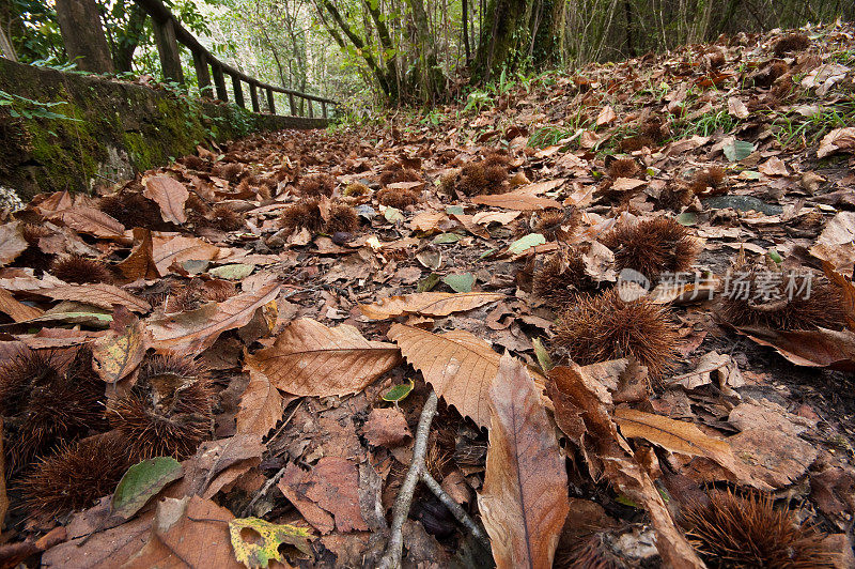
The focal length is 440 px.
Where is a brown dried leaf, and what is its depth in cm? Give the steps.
Location: (323, 359)
Edge pixels: (246, 359), (400, 359)
Size in pixels = 400 - 246 = 154 px
Actual size: about 9.6 cm
Distance = focal length * actual size / size in pixels = 440 * 9.6 / 154 = 27.4 cm
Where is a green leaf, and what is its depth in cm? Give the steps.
Location: (143, 483)
Edge pixels: (113, 509), (174, 459)
Size in pixels = sqrt((174 - 113)^2 + (509 - 459)^2) = 79 px
Actual size: about 3.5 cm
Distance = focal length * actual size / size in pixels = 440 * 3.5 / 79 = 19.5 cm
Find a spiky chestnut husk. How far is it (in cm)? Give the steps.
Location: (783, 305)
Edge pixels: (720, 303), (842, 306)
Size in pixels = sqrt((842 - 720)^2 + (306 - 303)^2) = 122 px
Actual size: about 7.2 cm
Distance = focal length * actual size / size in pixels = 440 * 7.2 / 122 = 26.0 cm
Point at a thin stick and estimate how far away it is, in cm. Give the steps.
Location: (454, 508)
Edge pixels: (421, 472), (488, 549)
Size in pixels = sqrt((488 - 421)^2 + (549 - 472)^2) = 102 px
Actual size: about 4.5 cm
Distance = focal length * actual size / size in pixels = 440 * 4.5 / 102 = 19.4 cm
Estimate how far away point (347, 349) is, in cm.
28.2
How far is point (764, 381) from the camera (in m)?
0.252
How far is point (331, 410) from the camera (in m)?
0.259
